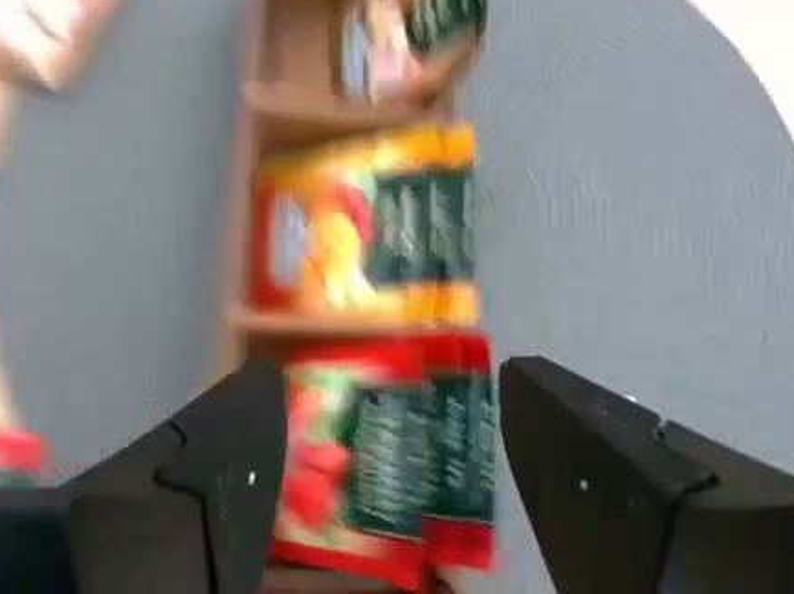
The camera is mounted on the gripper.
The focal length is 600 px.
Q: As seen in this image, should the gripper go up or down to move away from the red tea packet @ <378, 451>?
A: up
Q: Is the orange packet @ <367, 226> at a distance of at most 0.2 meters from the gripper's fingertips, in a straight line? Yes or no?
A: yes
